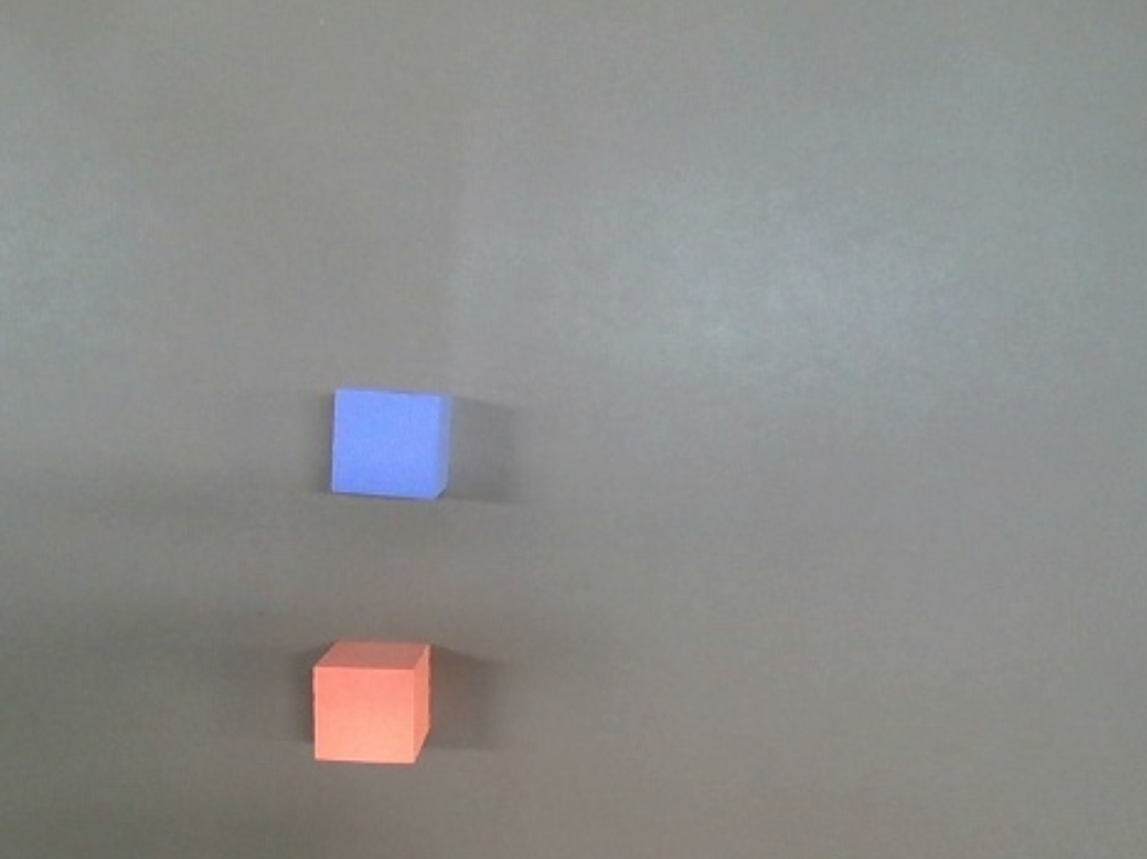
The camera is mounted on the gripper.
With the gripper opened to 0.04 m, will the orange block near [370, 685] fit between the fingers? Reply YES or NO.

NO

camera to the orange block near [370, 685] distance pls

22.9 in

